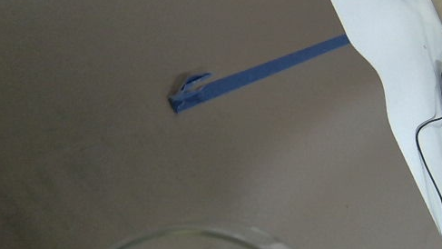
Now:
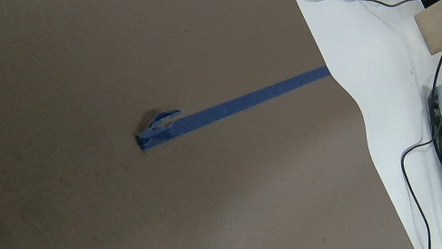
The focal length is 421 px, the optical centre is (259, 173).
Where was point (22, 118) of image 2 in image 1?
[62, 78]
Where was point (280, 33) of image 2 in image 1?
[302, 1]
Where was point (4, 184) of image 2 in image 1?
[48, 141]
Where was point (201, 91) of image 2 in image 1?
[228, 56]
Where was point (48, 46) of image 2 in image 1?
[83, 9]
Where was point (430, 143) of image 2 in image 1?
out of view
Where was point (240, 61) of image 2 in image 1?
[264, 28]
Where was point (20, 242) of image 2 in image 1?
[66, 197]
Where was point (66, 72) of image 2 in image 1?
[101, 34]
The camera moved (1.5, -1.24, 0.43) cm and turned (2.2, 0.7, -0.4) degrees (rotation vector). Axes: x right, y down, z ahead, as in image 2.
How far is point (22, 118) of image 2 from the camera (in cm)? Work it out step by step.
In image 1: (62, 78)
Lens distortion: small
Corrected for the turn = (62, 78) rotated by (-2.2, -0.7, 0.4) degrees = (58, 93)
Shift in x = 58 - 22 = 36 px
Pixels from centre = 58 - 259 = -201 px
Depth = (focal length * move right - pixels from centre * move ahead) / shift = (421 * 1.5 - (-201) * 0.43) / 36 = (631.5 - (-86.43)) / 36 = 717.93 / 36 = 19.9 cm
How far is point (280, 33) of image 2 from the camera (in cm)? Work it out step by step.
In image 1: (302, 1)
Lens distortion: small
Corrected for the turn = (302, 1) rotated by (-2.2, -0.7, 0.4) degrees = (297, 20)
Shift in x = 297 - 280 = 17 px
Pixels from centre = 297 - 259 = 38 px
Depth = (focal length * move right - pixels from centre * move ahead) / shift = (421 * 1.5 - 38 * 0.43) / 17 = (631.5 - 16.34) / 17 = 615.16 / 17 = 36.2 cm
